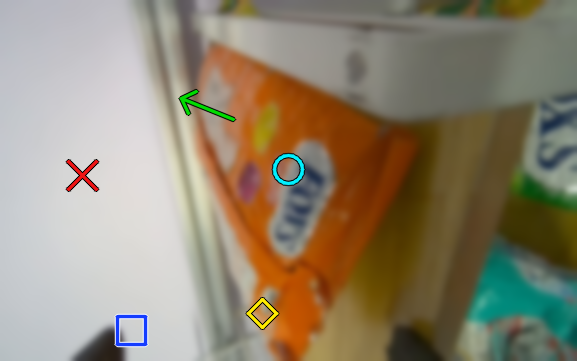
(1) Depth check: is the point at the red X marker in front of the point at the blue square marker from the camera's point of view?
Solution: yes
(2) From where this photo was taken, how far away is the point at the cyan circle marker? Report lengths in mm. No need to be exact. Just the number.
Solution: 90
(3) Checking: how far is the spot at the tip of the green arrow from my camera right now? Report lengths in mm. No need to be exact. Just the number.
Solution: 221
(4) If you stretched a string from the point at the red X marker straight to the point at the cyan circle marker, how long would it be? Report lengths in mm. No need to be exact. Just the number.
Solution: 230
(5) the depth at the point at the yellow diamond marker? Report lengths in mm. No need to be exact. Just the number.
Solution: 116
